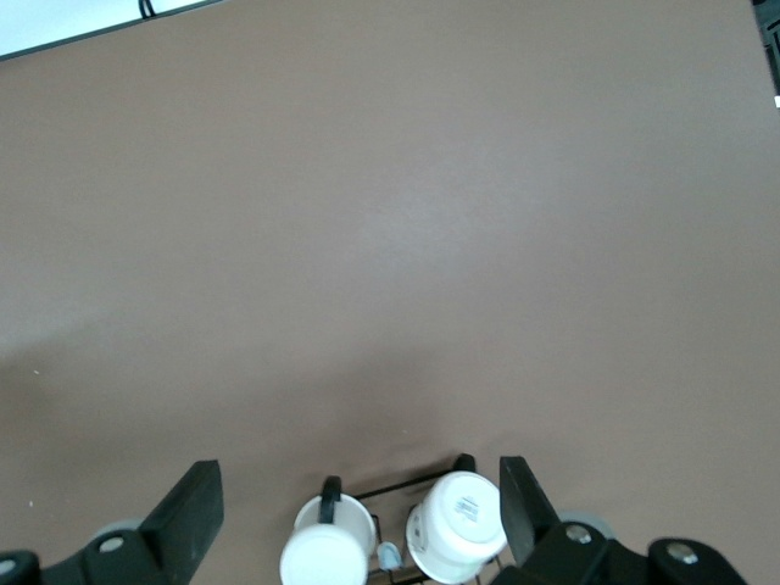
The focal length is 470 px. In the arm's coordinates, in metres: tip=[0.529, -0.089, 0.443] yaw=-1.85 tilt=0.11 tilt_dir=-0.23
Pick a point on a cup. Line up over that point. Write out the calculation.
Cup: pixel (456, 535)
Where the gripper would land: (383, 337)
Gap right in the image ~ 0.072 m
Gap up in the image ~ -0.181 m
Image right, in the arm's axes = (cos(yaw), sin(yaw)) = (cos(-1.85), sin(-1.85)) = (-0.276, -0.961)
Image up, in the arm's axes = (-sin(yaw), cos(yaw)) = (0.961, -0.276)
Move = gap right * image right + gap up * image up = 0.072 * (-0.276, -0.961) + (-0.181) * (0.961, -0.276) = (-0.194, -0.019) m
New position = tip + move = (0.529, -0.089) + (-0.194, -0.019) = (0.335, -0.108) m
Distance to move = sqrt((-0.194)**2 + (-0.019)**2) = 0.195 m
Lined up already (within 0.02 m)? 0.195 >= 0.02, so no
